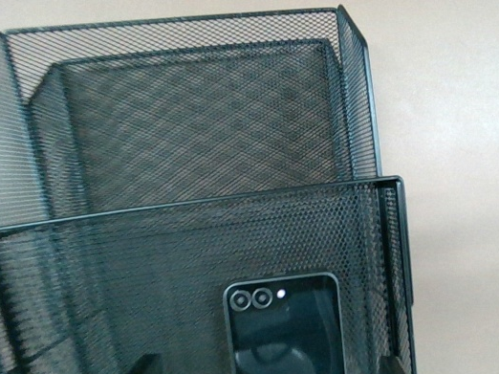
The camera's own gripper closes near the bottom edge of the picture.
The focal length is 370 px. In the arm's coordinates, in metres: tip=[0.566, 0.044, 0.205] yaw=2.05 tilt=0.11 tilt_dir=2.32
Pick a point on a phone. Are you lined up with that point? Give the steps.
Phone: pixel (282, 319)
Where the gripper would land: (269, 319)
Offset right in the image ≈ 0.008 m
Offset up in the image ≈ -0.001 m
Image right, in the arm's axes = (cos(yaw), sin(yaw)) = (cos(2.05), sin(2.05)) = (-0.461, 0.887)
Image up, in the arm's axes = (-sin(yaw), cos(yaw)) = (-0.887, -0.461)
Move = offset right × image right + offset up × image up = 0.008 × (-0.461, 0.887) + (-0.001) × (-0.887, -0.461) = (-0.003, 0.008) m
Goal = tip + move = (0.566, 0.044) + (-0.003, 0.008) = (0.563, 0.052) m
Length of the move = √((-0.003)² + 0.008²) = 0.009 m
Lined up (within 0.02 m)? 0.009 < 0.02, so yes
